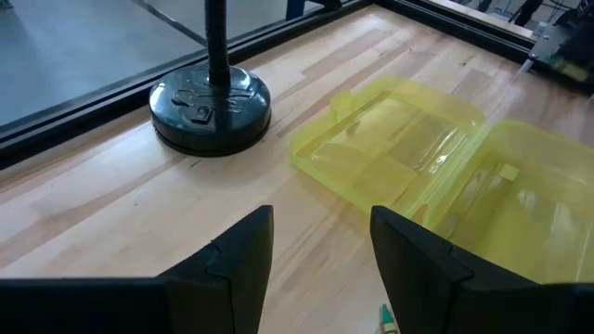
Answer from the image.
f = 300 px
How far away from the viewer does the box located at column 419, row 159 sit?
Options: 0.236 meters | 0.331 meters
Answer: 0.331 meters
If you measured from the camera, would point column 74, row 18 or point column 148, row 191 be closer?
Options: point column 148, row 191 | point column 74, row 18
Answer: point column 148, row 191
Tell which is farther away: point column 212, row 228 or point column 283, row 86.
Options: point column 212, row 228 | point column 283, row 86
Answer: point column 283, row 86
Where along the depth axis is point column 440, row 294, counting from the camera?
Options: 0.064 meters | 0.111 meters
Answer: 0.064 meters
Based on this photo, what's the distance between point column 74, row 18 and the box located at column 419, row 159?
Options: 2.857 meters | 5.950 meters | 1.372 meters
Answer: 2.857 meters
